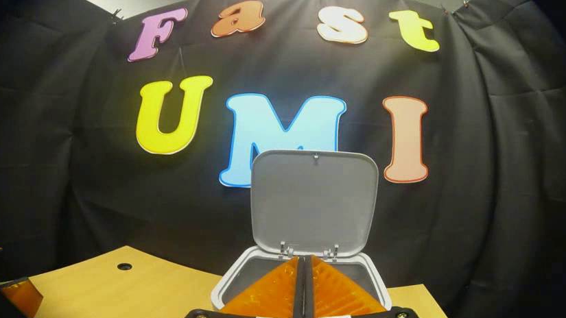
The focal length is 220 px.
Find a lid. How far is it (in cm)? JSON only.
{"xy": [314, 186], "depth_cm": 32.3}
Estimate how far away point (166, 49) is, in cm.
59.7
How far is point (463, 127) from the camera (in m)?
0.62
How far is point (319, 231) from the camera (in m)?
0.34
